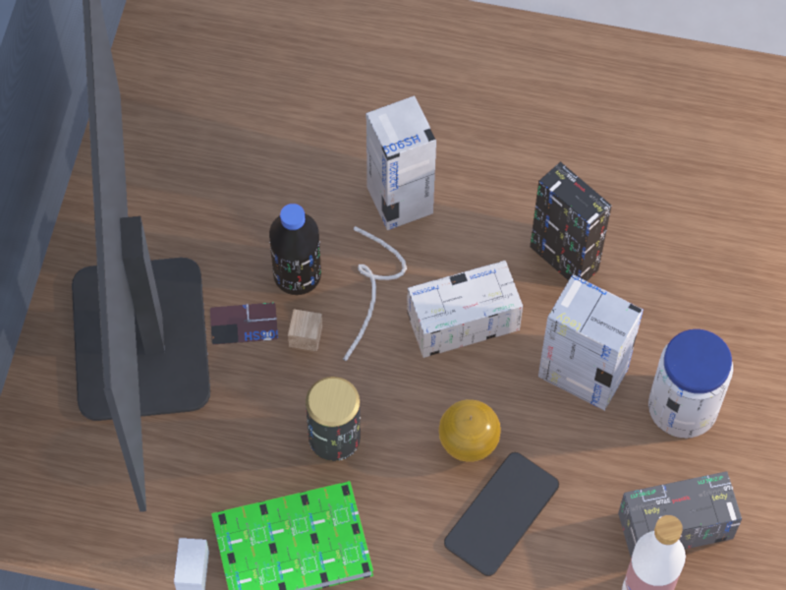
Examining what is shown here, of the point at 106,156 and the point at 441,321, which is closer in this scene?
the point at 106,156

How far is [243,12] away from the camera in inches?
116.80

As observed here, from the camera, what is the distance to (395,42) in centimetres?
294.5

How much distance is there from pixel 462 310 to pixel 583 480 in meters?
0.263

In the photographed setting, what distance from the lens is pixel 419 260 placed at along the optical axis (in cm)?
279.4

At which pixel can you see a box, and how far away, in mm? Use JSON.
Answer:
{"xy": [569, 223], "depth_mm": 2658}

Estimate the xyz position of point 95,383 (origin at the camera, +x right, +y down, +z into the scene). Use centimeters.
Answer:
(-38.1, 11.4, 270.2)

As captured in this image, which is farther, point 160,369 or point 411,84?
point 411,84

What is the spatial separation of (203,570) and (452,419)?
0.358 metres

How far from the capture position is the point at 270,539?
2.599 m

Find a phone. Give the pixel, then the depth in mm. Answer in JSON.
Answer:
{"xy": [501, 513], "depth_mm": 2628}

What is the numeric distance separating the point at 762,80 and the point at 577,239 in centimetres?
43.7

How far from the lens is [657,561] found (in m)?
2.434

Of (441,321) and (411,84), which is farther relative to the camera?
(411,84)

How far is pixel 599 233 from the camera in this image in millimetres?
2672

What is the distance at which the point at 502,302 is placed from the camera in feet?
8.811

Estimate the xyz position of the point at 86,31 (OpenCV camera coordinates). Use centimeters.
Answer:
(-34.4, -29.5, 236.6)

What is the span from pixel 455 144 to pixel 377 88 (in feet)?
0.455

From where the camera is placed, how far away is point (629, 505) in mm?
2564
